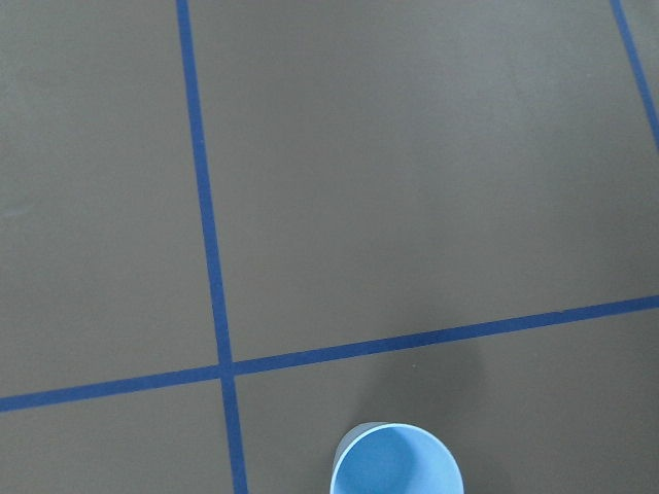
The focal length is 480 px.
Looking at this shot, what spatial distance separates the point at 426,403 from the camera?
1.188 feet

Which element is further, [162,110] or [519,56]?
[519,56]

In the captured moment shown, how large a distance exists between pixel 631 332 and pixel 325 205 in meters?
0.27

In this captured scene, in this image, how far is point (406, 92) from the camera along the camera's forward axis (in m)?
0.41

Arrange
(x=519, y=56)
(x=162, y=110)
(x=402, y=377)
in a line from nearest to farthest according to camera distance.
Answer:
(x=402, y=377) < (x=162, y=110) < (x=519, y=56)

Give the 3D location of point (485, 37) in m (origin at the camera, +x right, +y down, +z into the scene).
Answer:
(0.138, -0.187, 0.421)

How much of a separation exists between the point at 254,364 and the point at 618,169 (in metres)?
0.34

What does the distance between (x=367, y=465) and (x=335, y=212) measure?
0.19 metres

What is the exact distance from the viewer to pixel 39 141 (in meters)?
0.38

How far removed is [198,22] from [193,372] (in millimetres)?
288

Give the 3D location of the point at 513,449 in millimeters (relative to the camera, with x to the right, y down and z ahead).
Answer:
(139, 151, 361)

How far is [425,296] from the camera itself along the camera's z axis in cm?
37.6

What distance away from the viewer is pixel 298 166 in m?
0.39

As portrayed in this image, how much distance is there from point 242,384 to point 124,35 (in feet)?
0.99

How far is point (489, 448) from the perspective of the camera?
36.0cm

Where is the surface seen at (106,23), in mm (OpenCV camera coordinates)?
(-186, -189, 398)

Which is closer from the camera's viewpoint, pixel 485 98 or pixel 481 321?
pixel 481 321

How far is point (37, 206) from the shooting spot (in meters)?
0.37

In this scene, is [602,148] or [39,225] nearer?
[39,225]

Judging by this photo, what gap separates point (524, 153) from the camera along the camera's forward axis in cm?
40.4

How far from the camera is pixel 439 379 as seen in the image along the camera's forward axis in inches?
14.41

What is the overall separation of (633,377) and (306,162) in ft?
1.02

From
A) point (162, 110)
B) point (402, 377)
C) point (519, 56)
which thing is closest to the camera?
point (402, 377)
